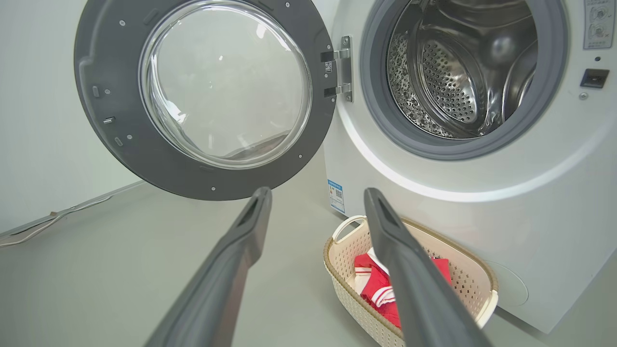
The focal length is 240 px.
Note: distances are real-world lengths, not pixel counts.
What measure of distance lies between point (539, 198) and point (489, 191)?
0.241 feet

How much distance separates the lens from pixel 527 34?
1.742 feet

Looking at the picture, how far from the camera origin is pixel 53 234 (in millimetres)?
1009

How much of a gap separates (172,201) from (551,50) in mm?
1256

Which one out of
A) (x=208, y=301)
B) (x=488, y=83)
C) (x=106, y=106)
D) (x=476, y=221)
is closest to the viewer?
(x=208, y=301)

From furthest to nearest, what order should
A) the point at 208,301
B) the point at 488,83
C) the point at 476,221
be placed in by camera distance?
the point at 488,83 → the point at 476,221 → the point at 208,301

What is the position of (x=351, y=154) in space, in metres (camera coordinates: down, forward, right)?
(-0.099, 0.611, 0.110)

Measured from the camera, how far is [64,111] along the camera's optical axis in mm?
883

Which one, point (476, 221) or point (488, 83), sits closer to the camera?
point (476, 221)

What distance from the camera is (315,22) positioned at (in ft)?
1.536

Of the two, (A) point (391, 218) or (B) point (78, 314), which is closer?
(A) point (391, 218)

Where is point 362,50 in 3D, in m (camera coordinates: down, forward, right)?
(-0.297, 0.487, 0.112)

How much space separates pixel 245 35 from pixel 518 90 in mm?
672

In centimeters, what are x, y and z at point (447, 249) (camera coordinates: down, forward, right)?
(12.0, 49.9, 29.5)

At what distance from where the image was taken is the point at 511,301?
462 millimetres

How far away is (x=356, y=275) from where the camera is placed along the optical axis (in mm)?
575

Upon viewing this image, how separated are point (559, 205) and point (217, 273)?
478 mm

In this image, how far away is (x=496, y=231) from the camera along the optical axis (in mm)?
422

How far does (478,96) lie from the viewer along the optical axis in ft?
2.225

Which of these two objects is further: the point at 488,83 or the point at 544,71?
the point at 488,83

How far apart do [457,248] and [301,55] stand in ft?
1.627

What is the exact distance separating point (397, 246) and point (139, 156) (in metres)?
0.460

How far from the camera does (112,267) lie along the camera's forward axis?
76.1 centimetres
